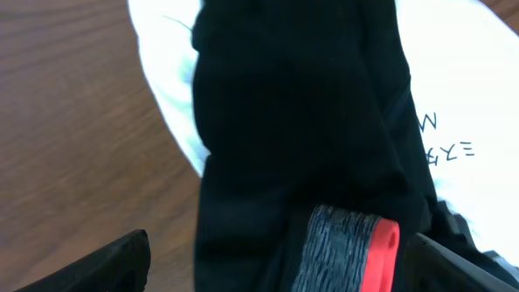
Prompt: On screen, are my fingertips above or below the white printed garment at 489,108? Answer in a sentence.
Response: In the image, the fingertips are below the white printed garment at 489,108.

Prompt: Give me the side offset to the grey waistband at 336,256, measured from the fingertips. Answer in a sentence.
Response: For the fingers to line up with the grey waistband at 336,256, the hand should shift 3.0 cm right.

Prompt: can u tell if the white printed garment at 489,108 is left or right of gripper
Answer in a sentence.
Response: The white printed garment at 489,108 is positioned to the gripper's right.

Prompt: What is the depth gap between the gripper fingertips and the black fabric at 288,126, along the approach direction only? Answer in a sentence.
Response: Along where the gripper points, the separation between its tips and the black fabric at 288,126 is 12.0 cm.

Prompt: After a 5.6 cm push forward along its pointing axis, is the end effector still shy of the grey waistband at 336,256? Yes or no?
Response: No

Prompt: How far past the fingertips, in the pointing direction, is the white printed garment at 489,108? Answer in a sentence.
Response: The forward distance from the fingertips along the gripper's axis to the white printed garment at 489,108 is 14.8 cm.

